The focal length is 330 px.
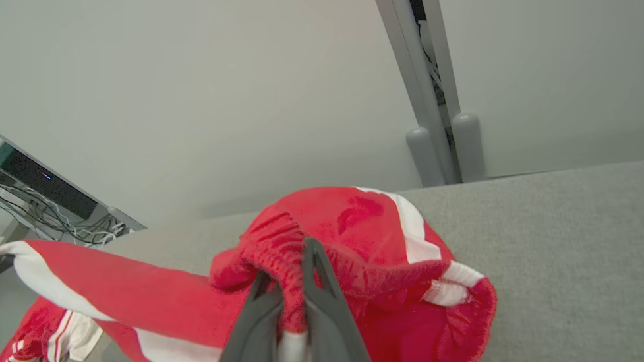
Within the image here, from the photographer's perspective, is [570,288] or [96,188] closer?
[570,288]

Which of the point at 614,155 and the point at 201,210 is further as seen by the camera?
the point at 201,210

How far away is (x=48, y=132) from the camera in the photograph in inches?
28.22

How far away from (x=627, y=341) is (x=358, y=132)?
435mm

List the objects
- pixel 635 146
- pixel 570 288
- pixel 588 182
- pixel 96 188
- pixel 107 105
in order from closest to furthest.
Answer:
pixel 570 288, pixel 588 182, pixel 635 146, pixel 107 105, pixel 96 188

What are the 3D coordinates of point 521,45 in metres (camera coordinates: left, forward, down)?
(-0.246, 0.425, -0.168)

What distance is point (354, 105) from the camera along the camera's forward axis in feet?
1.736

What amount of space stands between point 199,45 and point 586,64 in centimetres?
52.3

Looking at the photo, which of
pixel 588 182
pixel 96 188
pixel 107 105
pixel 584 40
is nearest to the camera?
pixel 588 182

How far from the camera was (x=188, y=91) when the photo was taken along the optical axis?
55.6 cm

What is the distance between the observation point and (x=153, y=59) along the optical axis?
0.509 metres

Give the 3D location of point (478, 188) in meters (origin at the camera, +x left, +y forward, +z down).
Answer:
(-0.145, 0.317, 0.008)

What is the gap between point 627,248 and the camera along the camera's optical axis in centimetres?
22.7

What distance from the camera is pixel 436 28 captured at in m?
0.427

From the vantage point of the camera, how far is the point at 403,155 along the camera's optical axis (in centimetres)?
60.4

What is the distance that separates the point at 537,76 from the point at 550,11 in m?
0.087

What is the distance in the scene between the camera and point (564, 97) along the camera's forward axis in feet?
1.538

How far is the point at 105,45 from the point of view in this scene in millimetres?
497

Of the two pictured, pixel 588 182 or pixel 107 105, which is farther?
pixel 107 105

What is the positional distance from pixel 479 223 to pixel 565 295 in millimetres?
81

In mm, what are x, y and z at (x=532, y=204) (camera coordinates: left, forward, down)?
(-173, 282, 19)

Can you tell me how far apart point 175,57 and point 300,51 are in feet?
0.682

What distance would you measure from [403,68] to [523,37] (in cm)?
14.2
